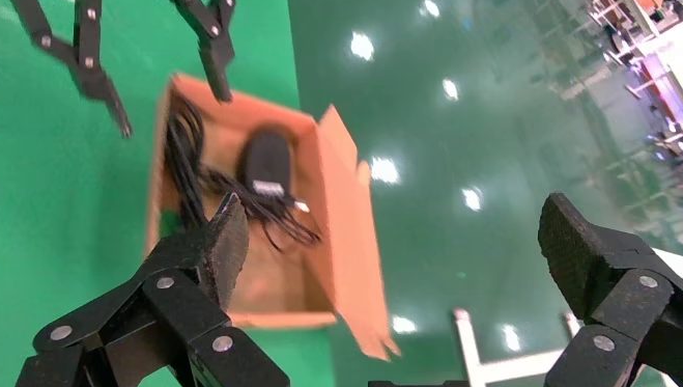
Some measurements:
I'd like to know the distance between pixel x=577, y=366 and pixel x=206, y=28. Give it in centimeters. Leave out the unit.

29.4

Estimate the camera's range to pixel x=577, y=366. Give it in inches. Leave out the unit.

2.9

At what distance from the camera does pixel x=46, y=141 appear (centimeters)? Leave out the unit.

42.0

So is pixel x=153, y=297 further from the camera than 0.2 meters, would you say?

No.

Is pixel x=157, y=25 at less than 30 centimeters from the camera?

No.

